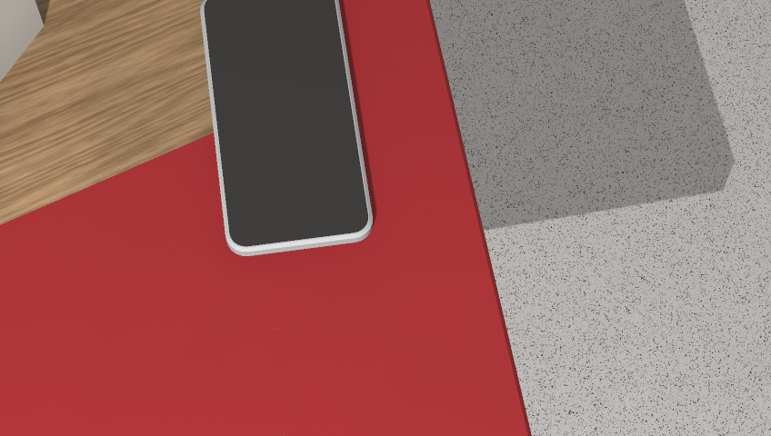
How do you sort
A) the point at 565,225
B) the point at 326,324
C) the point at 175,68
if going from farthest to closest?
the point at 565,225 → the point at 175,68 → the point at 326,324

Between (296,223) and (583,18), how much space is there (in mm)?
1111

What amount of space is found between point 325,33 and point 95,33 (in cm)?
11.4

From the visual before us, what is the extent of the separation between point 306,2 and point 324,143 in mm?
79

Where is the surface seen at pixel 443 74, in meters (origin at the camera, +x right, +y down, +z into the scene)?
(0.028, -0.070, 0.768)

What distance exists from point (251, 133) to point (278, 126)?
13 millimetres

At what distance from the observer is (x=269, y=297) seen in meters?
0.717

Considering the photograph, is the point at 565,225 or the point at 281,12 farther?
the point at 565,225

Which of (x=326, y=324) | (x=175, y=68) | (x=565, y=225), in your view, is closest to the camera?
(x=326, y=324)

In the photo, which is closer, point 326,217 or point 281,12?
point 326,217

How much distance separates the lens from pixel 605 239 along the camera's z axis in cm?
166.2

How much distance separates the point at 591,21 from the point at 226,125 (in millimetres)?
1091

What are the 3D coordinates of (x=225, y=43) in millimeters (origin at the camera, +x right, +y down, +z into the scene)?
(-78, -85, 764)

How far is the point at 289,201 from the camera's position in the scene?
28.68 inches

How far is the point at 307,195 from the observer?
730 millimetres

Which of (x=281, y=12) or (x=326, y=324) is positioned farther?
(x=281, y=12)

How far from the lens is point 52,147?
0.748 meters

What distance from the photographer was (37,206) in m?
0.735

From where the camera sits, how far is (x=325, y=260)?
2.380ft

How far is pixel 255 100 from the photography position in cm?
75.1

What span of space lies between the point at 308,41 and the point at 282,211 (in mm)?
92

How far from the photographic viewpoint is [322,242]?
72.3 centimetres

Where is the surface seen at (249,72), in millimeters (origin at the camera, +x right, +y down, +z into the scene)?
(-66, -70, 758)
